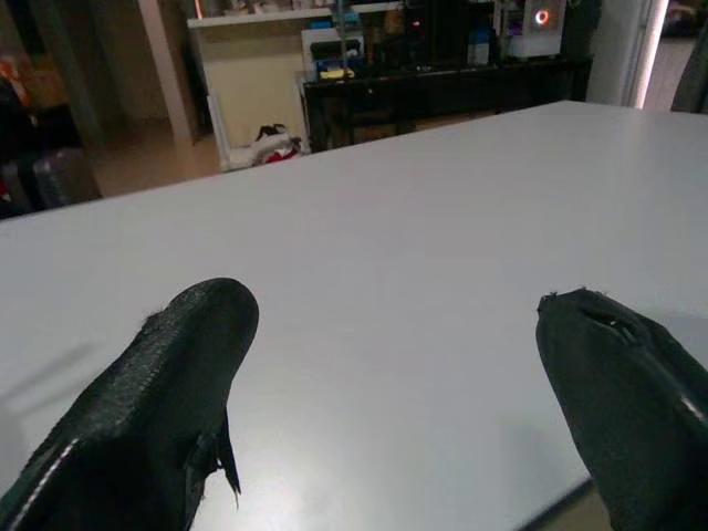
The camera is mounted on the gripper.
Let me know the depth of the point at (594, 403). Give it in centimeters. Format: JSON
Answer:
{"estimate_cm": 7.8}
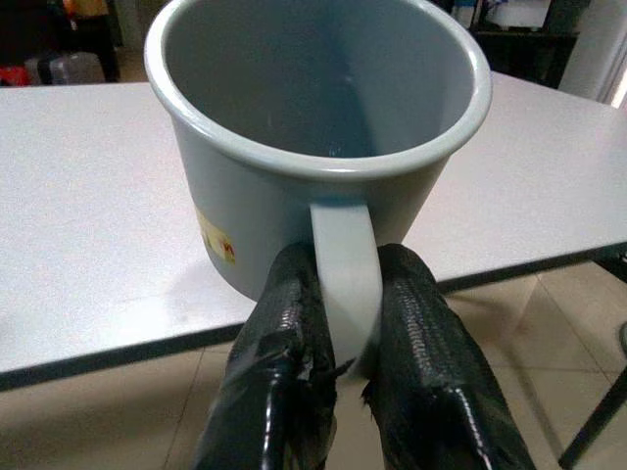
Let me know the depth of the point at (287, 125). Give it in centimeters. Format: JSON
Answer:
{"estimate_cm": 15.6}
